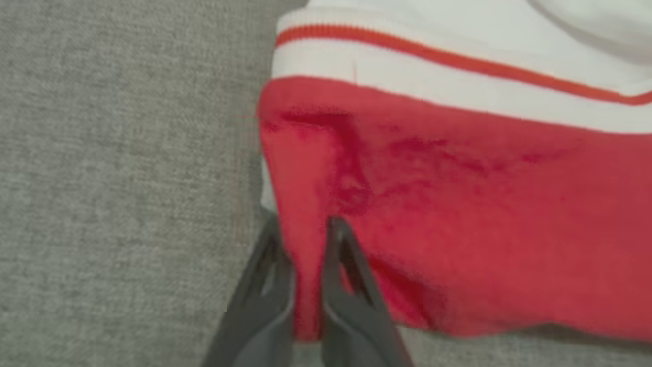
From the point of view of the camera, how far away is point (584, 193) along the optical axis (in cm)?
12.7

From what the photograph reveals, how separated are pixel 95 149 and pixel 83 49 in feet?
0.095

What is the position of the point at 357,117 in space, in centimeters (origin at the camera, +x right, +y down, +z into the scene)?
(0.6, -1.4, 10.6)

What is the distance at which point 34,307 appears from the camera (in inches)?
3.55

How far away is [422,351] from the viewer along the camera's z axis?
4.37 inches

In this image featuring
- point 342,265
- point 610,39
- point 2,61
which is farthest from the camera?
point 610,39

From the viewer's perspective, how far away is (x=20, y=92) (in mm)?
109

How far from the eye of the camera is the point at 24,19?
118mm

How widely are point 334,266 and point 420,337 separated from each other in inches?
1.50

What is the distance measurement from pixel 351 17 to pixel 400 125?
1.08 inches

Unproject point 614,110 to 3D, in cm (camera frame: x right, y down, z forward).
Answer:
(7.9, -2.0, 14.2)

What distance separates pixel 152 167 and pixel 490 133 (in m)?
0.078

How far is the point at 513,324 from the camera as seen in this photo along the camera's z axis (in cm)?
11.5

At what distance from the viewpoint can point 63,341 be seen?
8.9 cm

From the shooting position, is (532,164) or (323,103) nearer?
(323,103)

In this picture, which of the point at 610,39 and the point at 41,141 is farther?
the point at 610,39

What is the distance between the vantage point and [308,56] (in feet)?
0.354

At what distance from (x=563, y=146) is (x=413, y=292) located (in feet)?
0.176

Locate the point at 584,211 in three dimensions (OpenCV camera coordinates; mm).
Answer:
(63, 7, 126)

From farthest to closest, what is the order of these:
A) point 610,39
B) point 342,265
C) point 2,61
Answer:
1. point 610,39
2. point 2,61
3. point 342,265

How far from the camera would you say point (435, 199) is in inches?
4.64

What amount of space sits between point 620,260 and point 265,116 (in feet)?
0.305
